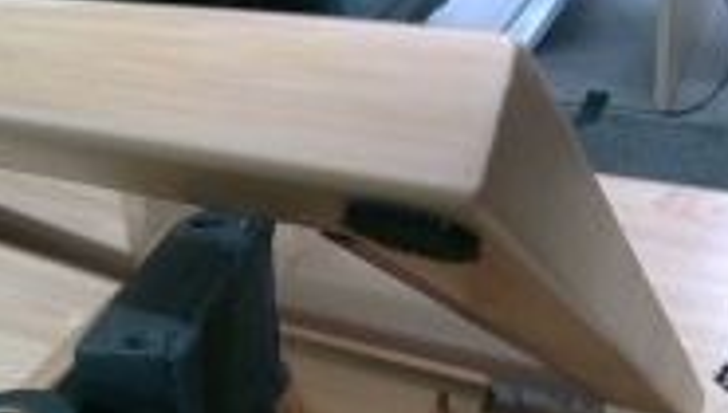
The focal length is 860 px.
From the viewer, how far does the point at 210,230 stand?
0.292 ft

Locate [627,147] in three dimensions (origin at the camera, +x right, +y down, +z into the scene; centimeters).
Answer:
(53.4, -11.9, 168.6)

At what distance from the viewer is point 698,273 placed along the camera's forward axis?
1.337 feet

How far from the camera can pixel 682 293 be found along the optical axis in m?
0.40

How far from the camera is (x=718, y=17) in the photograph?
2.02 metres

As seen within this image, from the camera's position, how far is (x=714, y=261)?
41.2 centimetres

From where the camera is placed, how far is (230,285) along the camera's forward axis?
0.08m

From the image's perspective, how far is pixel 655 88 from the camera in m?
1.84

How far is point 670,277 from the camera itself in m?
0.41

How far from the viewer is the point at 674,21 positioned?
5.401 ft
